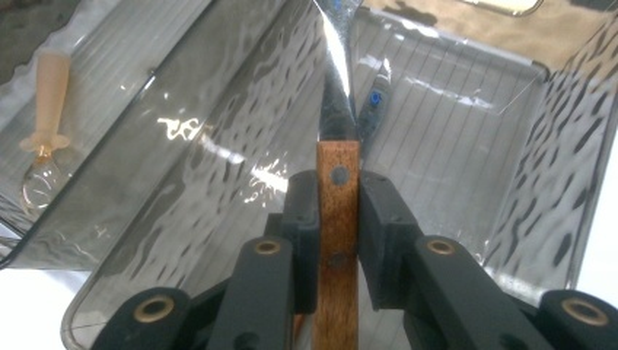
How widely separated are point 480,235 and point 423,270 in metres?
0.146

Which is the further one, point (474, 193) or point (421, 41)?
point (421, 41)

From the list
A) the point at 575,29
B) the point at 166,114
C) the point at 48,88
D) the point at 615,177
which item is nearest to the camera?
the point at 615,177

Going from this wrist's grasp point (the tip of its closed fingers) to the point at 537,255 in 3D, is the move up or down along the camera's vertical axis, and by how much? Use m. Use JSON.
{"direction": "down", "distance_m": 0.025}

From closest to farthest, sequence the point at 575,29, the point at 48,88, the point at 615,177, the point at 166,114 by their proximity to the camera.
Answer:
the point at 615,177
the point at 166,114
the point at 575,29
the point at 48,88

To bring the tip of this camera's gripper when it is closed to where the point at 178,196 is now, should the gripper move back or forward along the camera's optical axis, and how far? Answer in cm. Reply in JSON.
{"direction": "forward", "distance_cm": 3.0}

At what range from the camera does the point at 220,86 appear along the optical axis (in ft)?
0.644

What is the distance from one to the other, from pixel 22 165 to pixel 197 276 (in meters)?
0.156

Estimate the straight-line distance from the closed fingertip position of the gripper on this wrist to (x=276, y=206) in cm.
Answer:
9.3

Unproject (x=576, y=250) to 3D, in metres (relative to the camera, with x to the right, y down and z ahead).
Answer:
(0.095, 0.026, 0.111)

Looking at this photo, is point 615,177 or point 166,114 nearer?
point 615,177

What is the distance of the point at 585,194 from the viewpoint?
4.75 inches

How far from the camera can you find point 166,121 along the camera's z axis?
0.167 m

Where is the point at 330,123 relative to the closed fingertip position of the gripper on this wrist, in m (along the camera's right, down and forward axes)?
(-0.003, -0.023, -0.022)

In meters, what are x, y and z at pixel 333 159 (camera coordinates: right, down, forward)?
(0.007, -0.005, 0.087)

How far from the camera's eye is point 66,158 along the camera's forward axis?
21.4 centimetres

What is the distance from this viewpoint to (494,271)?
0.162 metres

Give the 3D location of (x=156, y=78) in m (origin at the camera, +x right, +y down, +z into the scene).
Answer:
(-0.071, -0.046, 0.149)

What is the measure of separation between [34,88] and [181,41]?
17.1 cm

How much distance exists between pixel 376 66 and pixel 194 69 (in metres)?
0.129

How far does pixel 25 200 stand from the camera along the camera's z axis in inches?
7.86

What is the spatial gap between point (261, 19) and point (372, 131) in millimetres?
103

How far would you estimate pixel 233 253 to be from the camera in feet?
0.632

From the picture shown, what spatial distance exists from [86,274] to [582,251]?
0.252 m

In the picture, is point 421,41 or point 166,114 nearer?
point 166,114

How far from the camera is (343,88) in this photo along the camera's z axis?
0.092 m

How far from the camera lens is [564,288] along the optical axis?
0.109 meters
